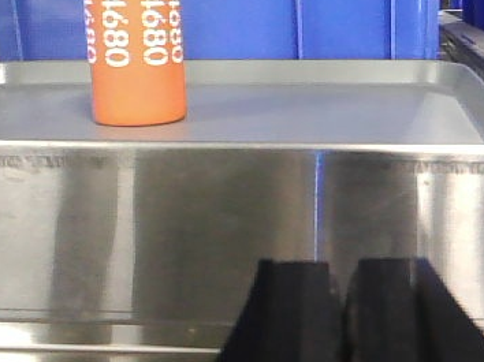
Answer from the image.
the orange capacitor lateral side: Left.
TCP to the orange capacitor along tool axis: 0.22m.
